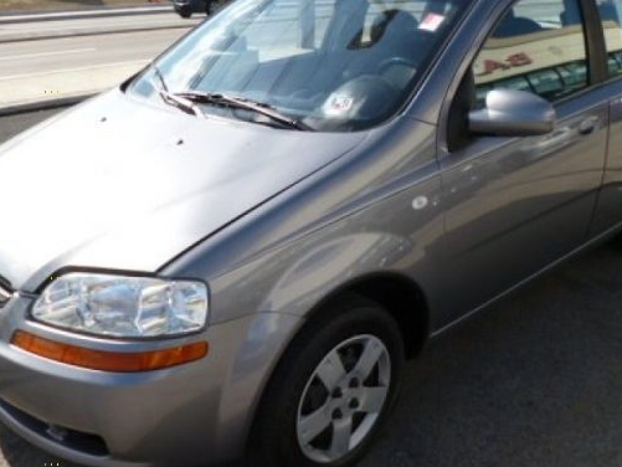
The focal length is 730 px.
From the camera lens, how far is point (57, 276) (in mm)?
2160

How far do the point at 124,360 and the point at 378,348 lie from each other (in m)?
0.96

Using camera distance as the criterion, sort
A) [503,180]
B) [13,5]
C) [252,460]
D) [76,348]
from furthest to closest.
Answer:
[13,5] → [503,180] → [252,460] → [76,348]

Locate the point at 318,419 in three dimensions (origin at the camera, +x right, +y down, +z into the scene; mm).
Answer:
(24, 631, 2514)

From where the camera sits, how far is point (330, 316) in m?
2.41

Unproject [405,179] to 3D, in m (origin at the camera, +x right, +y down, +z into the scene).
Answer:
(0.33, -0.19, 2.58)

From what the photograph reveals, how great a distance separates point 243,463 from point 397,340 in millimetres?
719

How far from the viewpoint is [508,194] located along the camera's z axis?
3.00 meters

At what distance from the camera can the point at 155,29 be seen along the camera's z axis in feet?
74.6

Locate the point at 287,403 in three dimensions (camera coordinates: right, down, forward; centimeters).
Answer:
(-8, 53, 233)

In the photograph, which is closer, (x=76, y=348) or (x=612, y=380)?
(x=76, y=348)

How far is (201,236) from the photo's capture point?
7.10 ft

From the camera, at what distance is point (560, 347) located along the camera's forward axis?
355 centimetres

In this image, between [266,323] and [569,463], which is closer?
[266,323]

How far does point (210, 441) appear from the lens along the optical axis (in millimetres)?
2237

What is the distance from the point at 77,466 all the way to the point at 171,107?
4.79 ft

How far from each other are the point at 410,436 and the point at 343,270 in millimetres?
893

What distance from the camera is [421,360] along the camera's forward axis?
11.3ft

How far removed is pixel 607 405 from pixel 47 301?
2280 millimetres

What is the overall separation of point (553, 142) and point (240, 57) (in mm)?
1435

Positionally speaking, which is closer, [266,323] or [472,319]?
[266,323]

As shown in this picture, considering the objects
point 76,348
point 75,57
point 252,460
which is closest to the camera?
point 76,348

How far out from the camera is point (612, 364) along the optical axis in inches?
134
